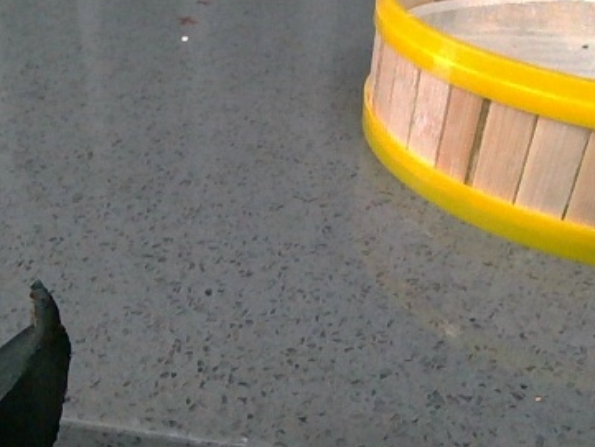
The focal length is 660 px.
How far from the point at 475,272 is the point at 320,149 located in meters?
0.105

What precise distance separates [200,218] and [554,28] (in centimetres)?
25.9

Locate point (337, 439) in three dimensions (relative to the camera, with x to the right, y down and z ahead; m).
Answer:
(0.010, 0.056, 0.173)

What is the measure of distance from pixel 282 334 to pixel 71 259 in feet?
0.266

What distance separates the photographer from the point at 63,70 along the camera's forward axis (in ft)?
1.241

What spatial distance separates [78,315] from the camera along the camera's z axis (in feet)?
0.674

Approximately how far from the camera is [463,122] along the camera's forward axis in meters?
0.246

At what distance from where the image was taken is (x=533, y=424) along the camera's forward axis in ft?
0.593

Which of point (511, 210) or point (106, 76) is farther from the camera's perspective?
point (106, 76)

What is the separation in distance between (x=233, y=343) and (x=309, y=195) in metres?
0.092

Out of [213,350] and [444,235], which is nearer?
[213,350]

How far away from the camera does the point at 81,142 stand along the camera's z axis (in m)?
0.302

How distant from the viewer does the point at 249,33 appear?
449 mm

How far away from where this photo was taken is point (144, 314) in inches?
8.18

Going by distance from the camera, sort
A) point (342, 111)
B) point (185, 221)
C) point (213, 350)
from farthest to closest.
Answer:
point (342, 111)
point (185, 221)
point (213, 350)

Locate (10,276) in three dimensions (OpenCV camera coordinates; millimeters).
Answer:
(-97, 18, 219)

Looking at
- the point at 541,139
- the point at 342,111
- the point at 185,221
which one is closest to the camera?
the point at 541,139

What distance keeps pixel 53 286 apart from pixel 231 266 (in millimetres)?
60

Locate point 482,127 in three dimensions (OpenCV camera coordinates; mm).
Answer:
(67, -35, 241)

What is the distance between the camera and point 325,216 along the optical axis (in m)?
0.260

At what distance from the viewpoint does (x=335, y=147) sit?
31.2 centimetres

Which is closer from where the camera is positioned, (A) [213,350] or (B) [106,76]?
(A) [213,350]

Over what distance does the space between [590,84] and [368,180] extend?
0.100m
